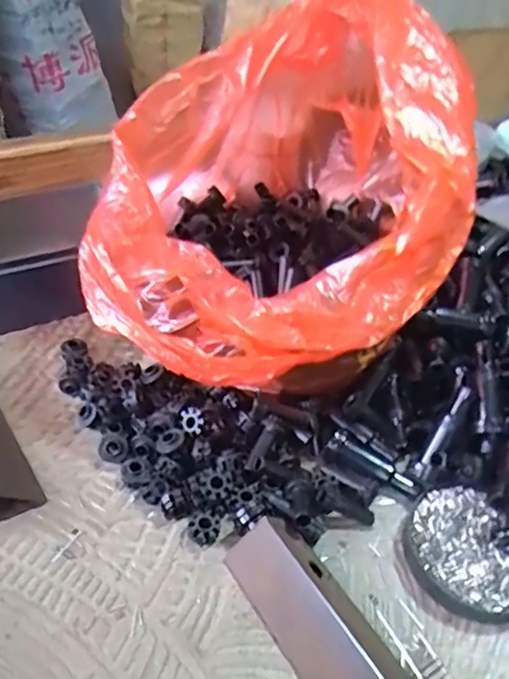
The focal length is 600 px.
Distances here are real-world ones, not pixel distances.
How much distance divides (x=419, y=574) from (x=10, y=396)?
0.971 ft

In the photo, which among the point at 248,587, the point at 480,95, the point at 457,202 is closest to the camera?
the point at 248,587

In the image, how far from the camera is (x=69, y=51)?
2107mm

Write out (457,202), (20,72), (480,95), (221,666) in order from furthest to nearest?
(20,72) → (480,95) → (457,202) → (221,666)

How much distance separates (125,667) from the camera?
0.294 m

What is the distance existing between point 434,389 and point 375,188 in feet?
0.706

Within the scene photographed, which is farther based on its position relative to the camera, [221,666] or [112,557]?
[112,557]

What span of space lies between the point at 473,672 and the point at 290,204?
36.0cm

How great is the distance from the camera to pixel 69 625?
0.307m

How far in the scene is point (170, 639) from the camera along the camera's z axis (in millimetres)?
307

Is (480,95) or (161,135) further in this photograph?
(480,95)

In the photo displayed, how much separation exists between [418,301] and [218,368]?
0.129m

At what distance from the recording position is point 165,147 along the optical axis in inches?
17.64

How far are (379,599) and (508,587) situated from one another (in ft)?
0.242

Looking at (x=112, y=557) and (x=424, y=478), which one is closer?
(x=112, y=557)

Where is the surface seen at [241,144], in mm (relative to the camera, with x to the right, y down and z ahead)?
(-11, -161, 510)

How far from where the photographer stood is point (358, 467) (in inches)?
15.11

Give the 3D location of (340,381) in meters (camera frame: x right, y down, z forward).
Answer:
(0.059, 0.029, 0.413)

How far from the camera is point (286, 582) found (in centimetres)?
32.1

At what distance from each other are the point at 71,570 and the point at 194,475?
86 mm

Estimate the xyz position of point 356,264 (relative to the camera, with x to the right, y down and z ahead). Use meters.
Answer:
(0.063, -0.046, 0.371)

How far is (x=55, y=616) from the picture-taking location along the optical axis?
0.310 meters

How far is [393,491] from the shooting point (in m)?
0.393
